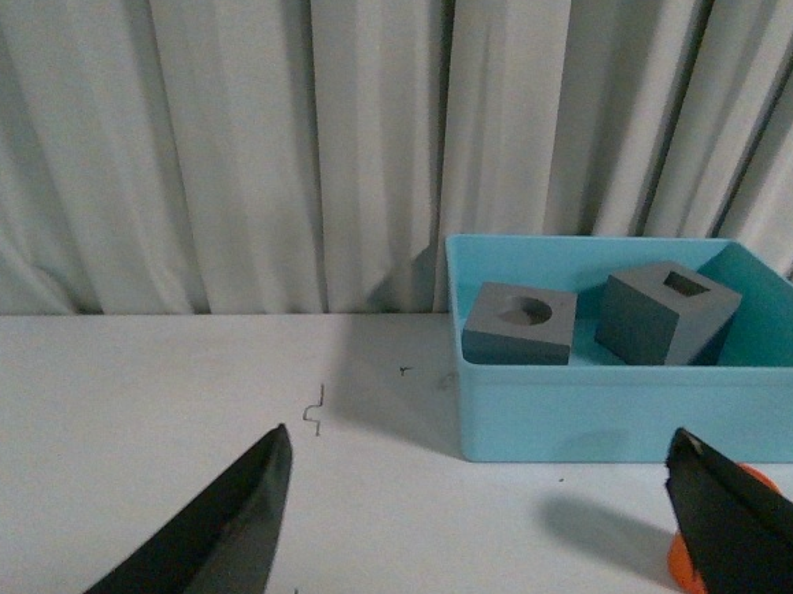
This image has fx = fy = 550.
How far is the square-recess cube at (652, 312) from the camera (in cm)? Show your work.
True size ≈ 12.2 cm
Opposite edges: (605, 294), (723, 341)
Apparent size = sqrt((723 - 605)^2 + (341 - 294)^2) = 127 px
Depth = focal length * true size / apparent size = 550 * 12.2 / 127 = 52.8 cm
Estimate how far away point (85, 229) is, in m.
0.55
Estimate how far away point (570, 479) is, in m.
0.43
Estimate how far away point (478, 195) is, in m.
0.55
